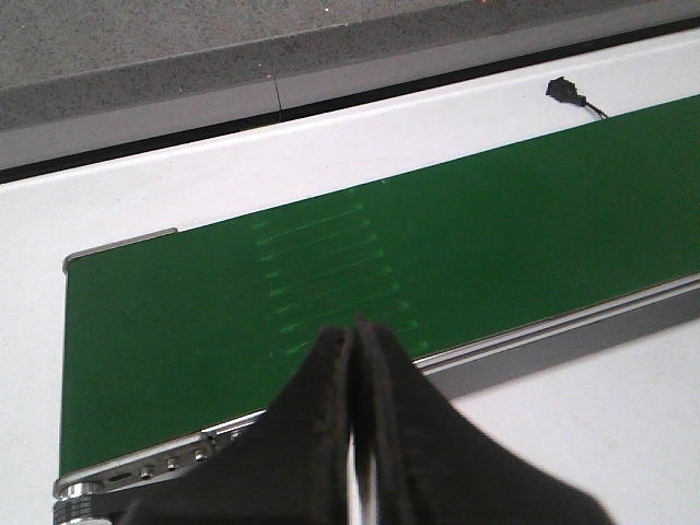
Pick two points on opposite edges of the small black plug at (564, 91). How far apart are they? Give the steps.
Real size ~ 4.3 cm
Edges: (549, 82), (585, 104)
Size in the image = sqrt((585 - 549)**2 + (104 - 82)**2) = 42 px
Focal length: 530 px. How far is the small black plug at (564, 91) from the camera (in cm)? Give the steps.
Depth = focal length * real size / size in the image = 530 * 4.3 / 42 = 54.3 cm
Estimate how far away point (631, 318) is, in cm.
39.3
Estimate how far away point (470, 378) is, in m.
0.370
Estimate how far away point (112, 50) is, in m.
0.486
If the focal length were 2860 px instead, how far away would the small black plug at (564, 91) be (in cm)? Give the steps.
Depth = focal length * real size / size in the image = 2860 * 4.3 / 42 = 292.8 cm
